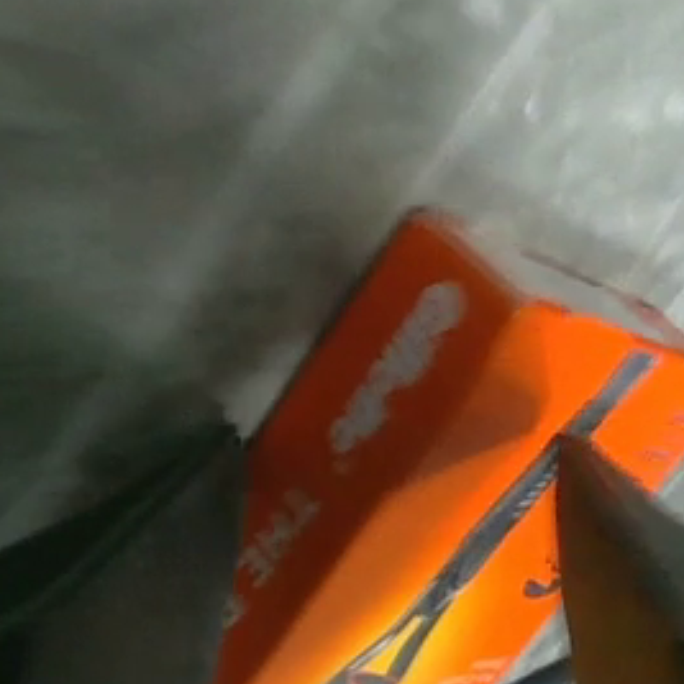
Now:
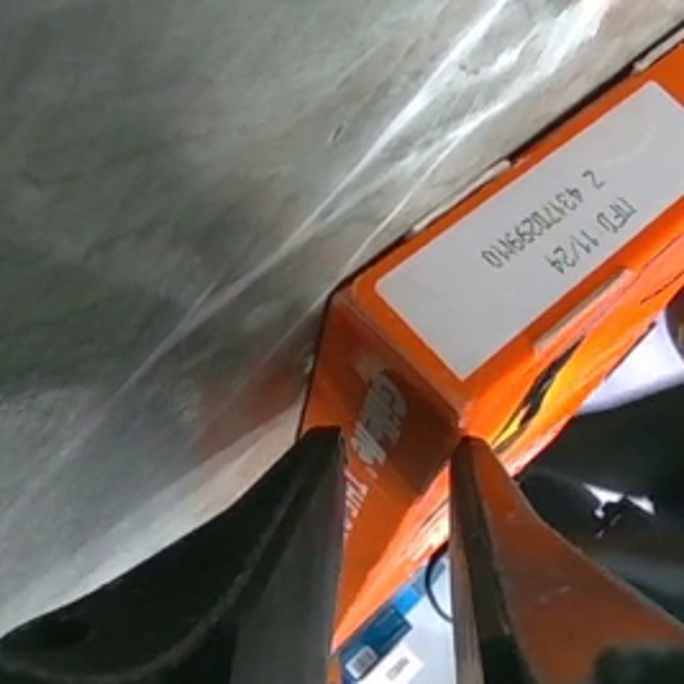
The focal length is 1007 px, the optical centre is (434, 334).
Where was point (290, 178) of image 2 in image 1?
out of view
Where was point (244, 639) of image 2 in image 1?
on the gripper
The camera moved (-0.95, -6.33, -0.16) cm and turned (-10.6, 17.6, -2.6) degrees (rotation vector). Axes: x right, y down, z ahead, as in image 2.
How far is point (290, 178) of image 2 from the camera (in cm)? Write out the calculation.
In image 1: out of view, so can't triangulate
Depth ≈ 9.4 cm
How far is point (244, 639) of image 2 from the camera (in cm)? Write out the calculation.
In image 1: it moves with the camera, so can't triangulate
Depth ≈ 8.5 cm
